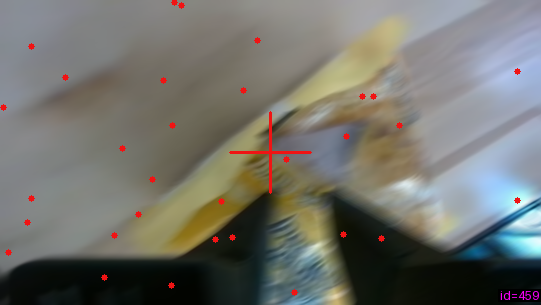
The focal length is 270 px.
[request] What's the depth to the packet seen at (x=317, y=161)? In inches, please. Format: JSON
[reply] {"answer_in": 4.6}
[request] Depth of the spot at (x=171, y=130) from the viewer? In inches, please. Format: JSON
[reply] {"answer_in": 4.0}
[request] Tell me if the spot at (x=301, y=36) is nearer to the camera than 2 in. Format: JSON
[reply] {"answer": false}
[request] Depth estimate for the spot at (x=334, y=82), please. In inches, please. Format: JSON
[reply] {"answer_in": 4.2}
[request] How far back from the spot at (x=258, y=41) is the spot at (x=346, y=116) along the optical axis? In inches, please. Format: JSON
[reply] {"answer_in": 0.9}
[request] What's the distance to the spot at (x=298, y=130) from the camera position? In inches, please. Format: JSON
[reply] {"answer_in": 4.4}
